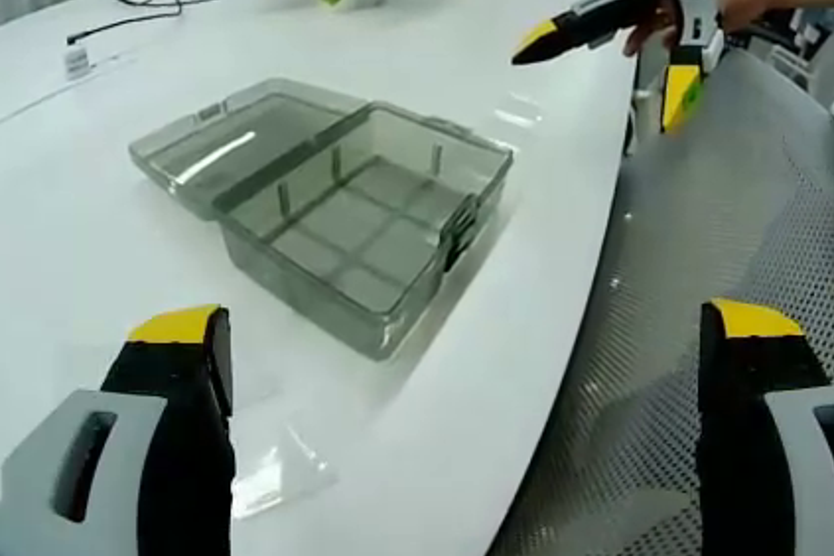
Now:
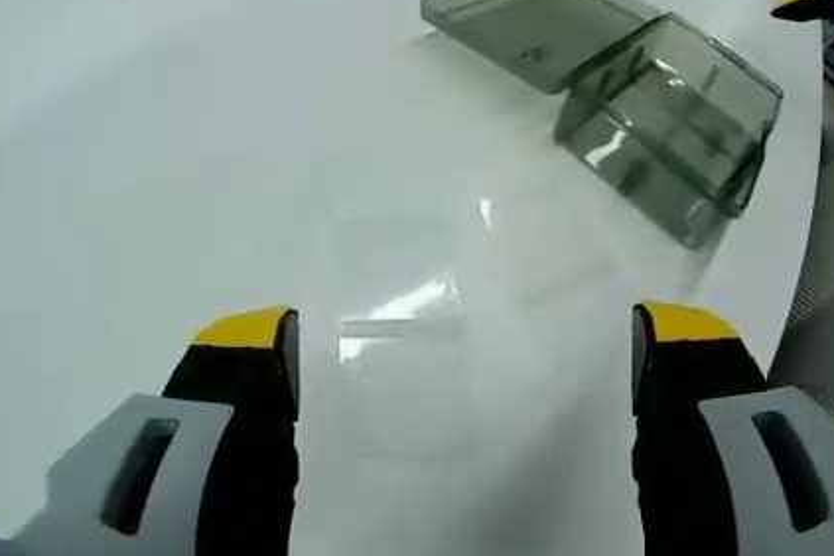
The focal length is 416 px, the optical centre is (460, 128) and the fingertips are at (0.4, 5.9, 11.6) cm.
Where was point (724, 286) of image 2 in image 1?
[433, 394]
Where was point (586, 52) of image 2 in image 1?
[251, 170]
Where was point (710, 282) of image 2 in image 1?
[408, 391]
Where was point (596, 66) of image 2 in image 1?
[263, 183]
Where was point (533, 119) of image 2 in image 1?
[217, 249]
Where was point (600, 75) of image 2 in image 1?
[273, 192]
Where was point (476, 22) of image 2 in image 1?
[173, 160]
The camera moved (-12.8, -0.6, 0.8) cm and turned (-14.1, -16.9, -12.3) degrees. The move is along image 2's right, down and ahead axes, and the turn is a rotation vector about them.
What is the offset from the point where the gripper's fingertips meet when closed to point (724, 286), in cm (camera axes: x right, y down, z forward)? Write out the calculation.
Match in image 1: (433, 394)
Lens distortion: too large to triangulate
Estimated depth ≈ 18.7 cm
Right of the camera ≈ 14.8 cm
Down from the camera ≈ 8.9 cm
Offset = (right, down, depth) - fingertips = (14.8, 8.9, 18.7) - (0.4, 5.9, 11.6) = (14.4, 3.0, 7.1) cm
Would the fingertips close on that exact spot? no
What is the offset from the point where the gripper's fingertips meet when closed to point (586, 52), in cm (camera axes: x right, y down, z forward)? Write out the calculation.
Match in image 1: (251, 170)
Lens distortion: too large to triangulate
Estimated depth ≈ 26.3 cm
Right of the camera ≈ 8.3 cm
Down from the camera ≈ -5.1 cm
Offset = (right, down, depth) - fingertips = (8.3, -5.1, 26.3) - (0.4, 5.9, 11.6) = (7.9, -11.0, 14.7) cm
Would the fingertips close on that exact spot? no
